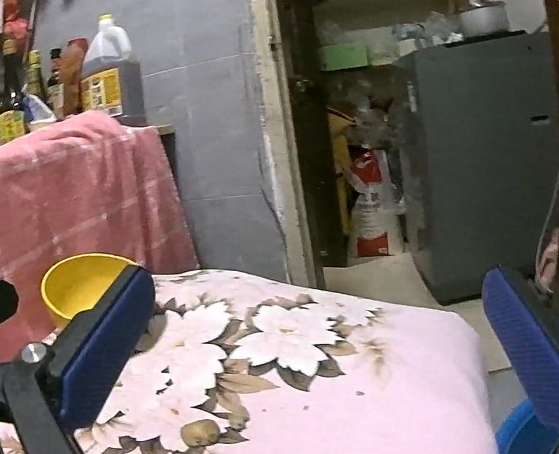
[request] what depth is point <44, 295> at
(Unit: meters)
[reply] 0.371 meters
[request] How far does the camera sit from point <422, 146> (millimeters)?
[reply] 1099 millimeters
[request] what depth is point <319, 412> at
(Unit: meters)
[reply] 0.305 meters
